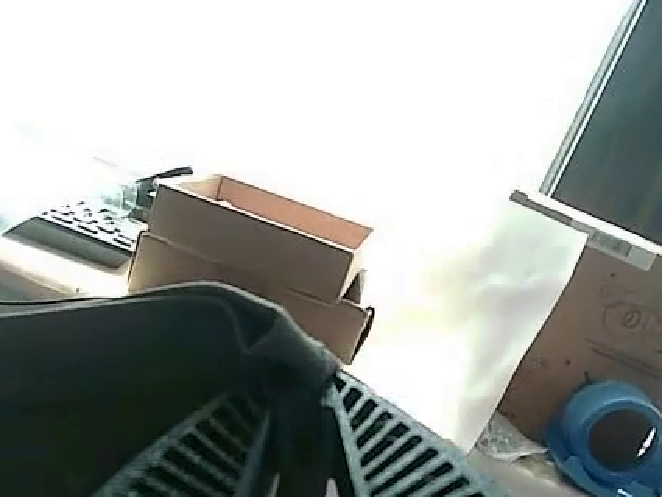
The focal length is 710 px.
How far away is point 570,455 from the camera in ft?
2.088

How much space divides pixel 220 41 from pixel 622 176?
636 mm

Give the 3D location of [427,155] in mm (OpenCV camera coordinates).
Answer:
(147, -142, 1077)

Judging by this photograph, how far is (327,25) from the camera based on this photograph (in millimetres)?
1049

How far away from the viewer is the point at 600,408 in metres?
0.627

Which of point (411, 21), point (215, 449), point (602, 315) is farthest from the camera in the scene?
point (411, 21)

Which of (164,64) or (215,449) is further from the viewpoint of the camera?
(164,64)

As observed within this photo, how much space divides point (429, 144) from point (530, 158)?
15.7 centimetres

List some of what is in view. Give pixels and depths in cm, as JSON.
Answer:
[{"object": "taller brown box", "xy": [623, 335], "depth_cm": 66.5}, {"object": "keyboard", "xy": [83, 223], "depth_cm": 73.8}, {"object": "blue tape dispenser", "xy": [637, 463], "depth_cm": 64.6}]

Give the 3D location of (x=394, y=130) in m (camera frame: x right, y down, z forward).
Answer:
(0.097, -0.179, 1.071)

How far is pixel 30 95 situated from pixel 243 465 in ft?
3.595

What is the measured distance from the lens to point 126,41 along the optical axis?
3.478 ft

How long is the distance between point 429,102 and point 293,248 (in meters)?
0.537

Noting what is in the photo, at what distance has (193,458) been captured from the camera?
0.102m

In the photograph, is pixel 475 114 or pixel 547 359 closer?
pixel 547 359

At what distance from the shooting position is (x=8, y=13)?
1.059 m

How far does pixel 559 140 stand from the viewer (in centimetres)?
107.9

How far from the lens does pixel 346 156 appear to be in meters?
1.075
